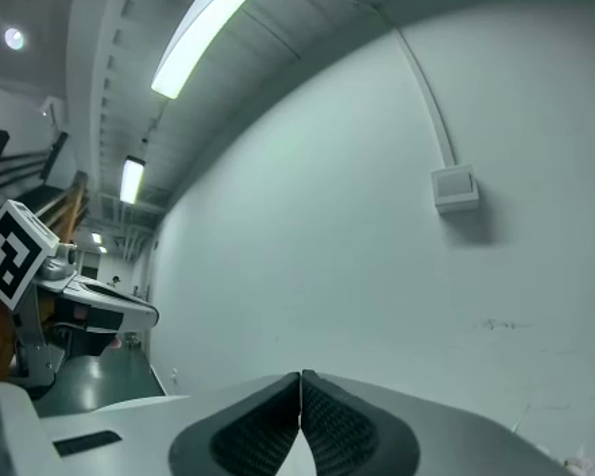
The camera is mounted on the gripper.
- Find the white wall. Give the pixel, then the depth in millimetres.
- 332,259, 539 mm
